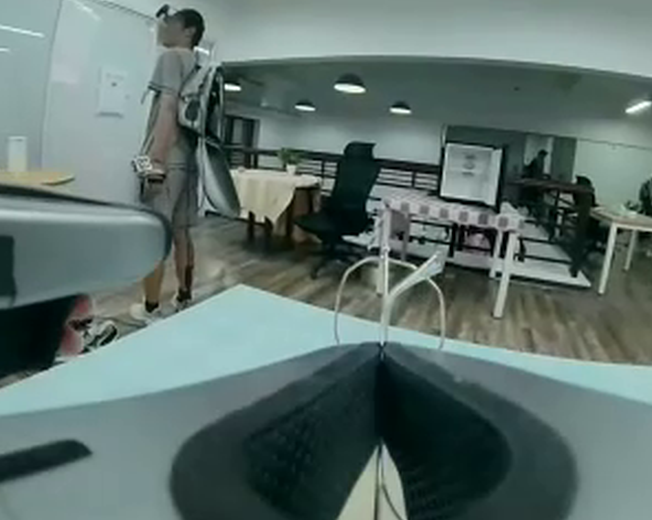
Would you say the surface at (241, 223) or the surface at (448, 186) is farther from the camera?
the surface at (241, 223)
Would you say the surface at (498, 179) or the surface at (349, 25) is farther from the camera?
the surface at (349, 25)
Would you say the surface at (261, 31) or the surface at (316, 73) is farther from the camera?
the surface at (316, 73)
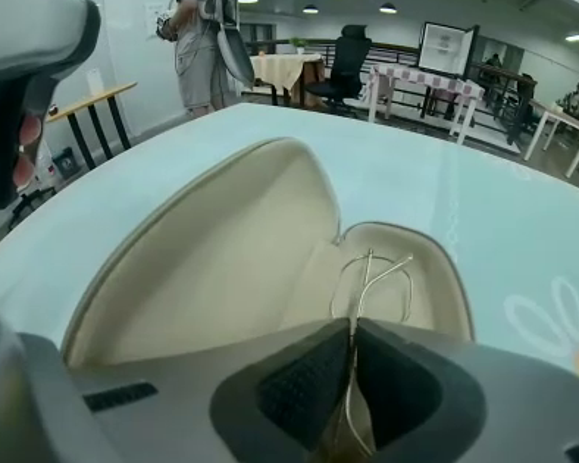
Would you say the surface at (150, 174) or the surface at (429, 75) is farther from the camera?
the surface at (429, 75)
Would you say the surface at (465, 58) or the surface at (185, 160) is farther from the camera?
the surface at (465, 58)
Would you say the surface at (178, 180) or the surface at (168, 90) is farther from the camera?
the surface at (168, 90)
